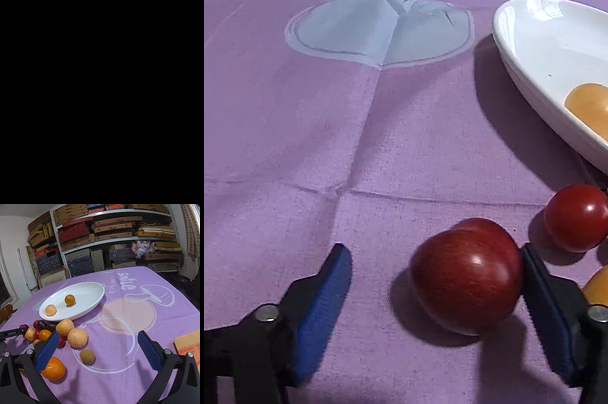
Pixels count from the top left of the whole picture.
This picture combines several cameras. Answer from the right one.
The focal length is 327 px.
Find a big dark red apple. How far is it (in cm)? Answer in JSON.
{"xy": [467, 281], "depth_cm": 9.5}
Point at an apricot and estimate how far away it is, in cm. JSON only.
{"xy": [601, 115], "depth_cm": 16.4}
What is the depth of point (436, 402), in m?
0.09
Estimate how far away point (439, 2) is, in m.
0.31
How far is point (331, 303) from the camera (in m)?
0.09
